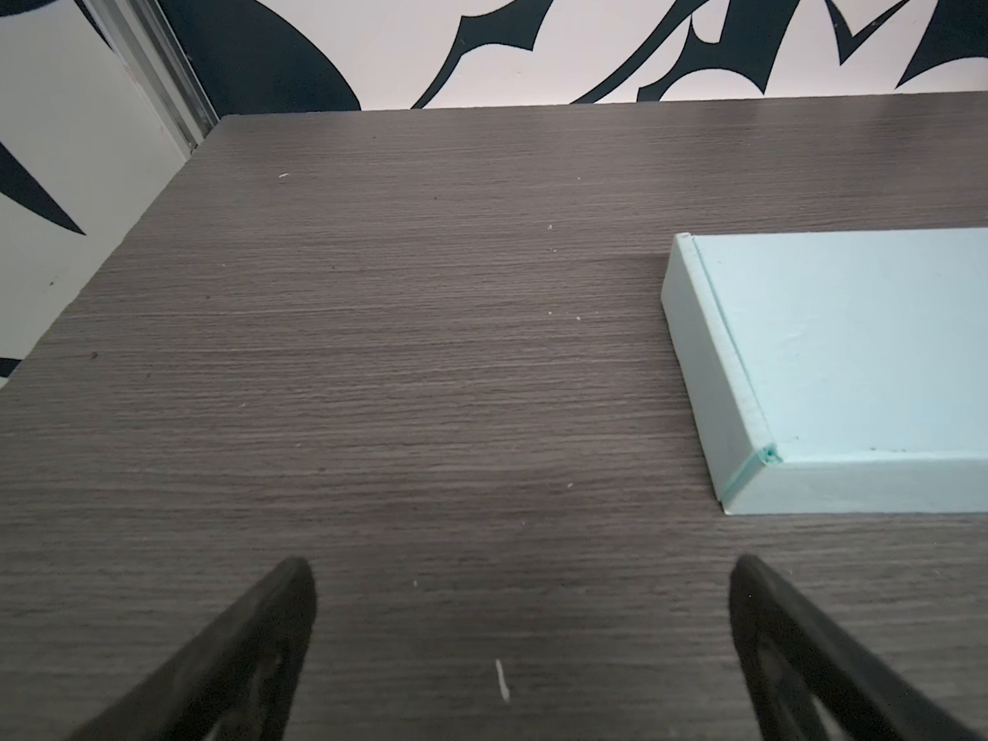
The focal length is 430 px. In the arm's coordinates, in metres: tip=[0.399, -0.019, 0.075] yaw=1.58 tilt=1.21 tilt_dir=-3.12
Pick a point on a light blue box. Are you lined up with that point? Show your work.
Light blue box: pixel (900, 365)
Where the gripper would land, going straight down: (519, 646)
Offset right in the image ≈ 0.135 m
Offset up in the image ≈ 0.068 m
Image right, in the arm's axes = (cos(yaw), sin(yaw)) = (cos(1.58), sin(1.58)) = (-0.009, 1.000)
Image up, in the arm's axes = (-sin(yaw), cos(yaw)) = (-1.000, -0.009)
Move = offset right × image right + offset up × image up = 0.135 × (-0.009, 1.000) + 0.068 × (-1.000, -0.009) = (-0.069, 0.134) m
Target = tip + move = (0.399, -0.019) + (-0.069, 0.134) = (0.330, 0.115) m
Distance to move = √((-0.069)² + 0.134²) = 0.151 m
Lined up (within 0.02 m)? 0.151 ≥ 0.02, so no
